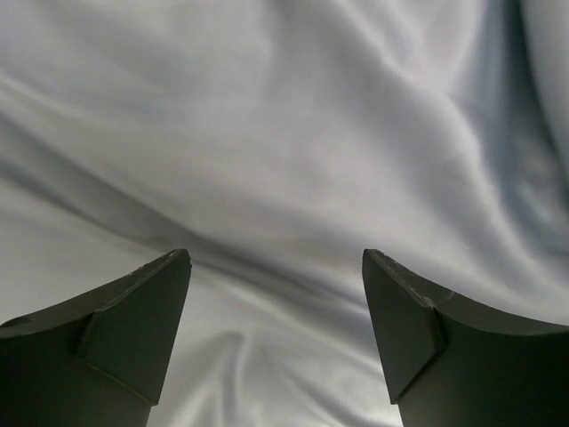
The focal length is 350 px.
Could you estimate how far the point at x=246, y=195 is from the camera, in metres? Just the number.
0.166
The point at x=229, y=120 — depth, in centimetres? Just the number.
15.8
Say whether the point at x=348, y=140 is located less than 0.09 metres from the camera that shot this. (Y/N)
N.
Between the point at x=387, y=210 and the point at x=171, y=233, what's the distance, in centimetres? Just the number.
10.6
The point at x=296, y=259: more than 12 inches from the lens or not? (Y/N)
N.
